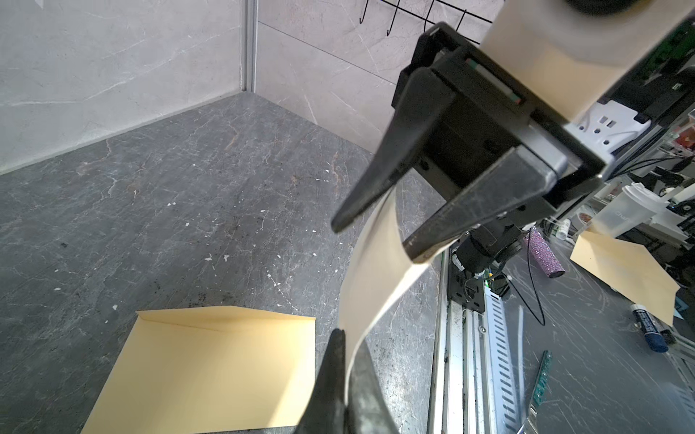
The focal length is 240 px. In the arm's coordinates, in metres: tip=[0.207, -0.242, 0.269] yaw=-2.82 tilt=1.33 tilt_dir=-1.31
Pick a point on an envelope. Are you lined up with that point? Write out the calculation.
Envelope: pixel (210, 361)
Spot straight below the gripper: below the image
Offset right in the image ≈ -0.104 m
Offset up in the image ≈ 0.067 m
Image right, in the arm's axes = (cos(yaw), sin(yaw)) = (cos(-2.82), sin(-2.82)) = (-0.949, -0.316)
Image up, in the arm's axes = (-sin(yaw), cos(yaw)) = (0.316, -0.949)
Move = offset right × image right + offset up × image up = -0.104 × (-0.949, -0.316) + 0.067 × (0.316, -0.949) = (0.120, -0.031) m
Goal = tip + move = (0.207, -0.242) + (0.120, -0.031) = (0.327, -0.273) m
Length of the move = √(0.120² + (-0.031)²) = 0.124 m
Lined up (within 0.02 m)? 0.124 ≥ 0.02, so no
